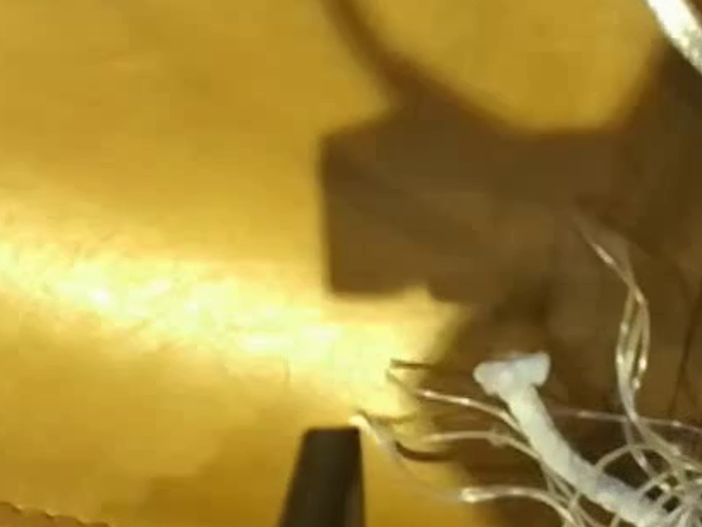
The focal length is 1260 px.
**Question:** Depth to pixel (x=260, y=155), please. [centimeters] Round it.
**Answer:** 23 centimeters.

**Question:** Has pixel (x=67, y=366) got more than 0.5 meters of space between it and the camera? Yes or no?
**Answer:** No.

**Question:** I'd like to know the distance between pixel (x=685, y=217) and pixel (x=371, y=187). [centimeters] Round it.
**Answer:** 5 centimeters.

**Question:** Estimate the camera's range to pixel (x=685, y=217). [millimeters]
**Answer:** 206 millimeters.

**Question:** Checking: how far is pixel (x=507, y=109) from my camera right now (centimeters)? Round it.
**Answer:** 21 centimeters.

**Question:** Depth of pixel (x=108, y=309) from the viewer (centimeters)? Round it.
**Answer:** 24 centimeters.

